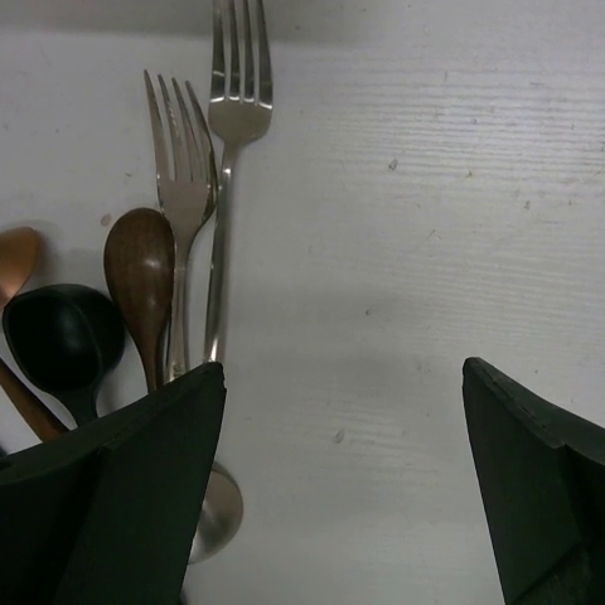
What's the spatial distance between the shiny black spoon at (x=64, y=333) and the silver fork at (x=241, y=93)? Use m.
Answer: 0.121 m.
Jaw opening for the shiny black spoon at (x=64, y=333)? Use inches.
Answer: 1.8 in.
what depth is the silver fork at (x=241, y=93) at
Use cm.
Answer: 20.5 cm.
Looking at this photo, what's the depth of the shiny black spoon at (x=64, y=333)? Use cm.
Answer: 20.0 cm.
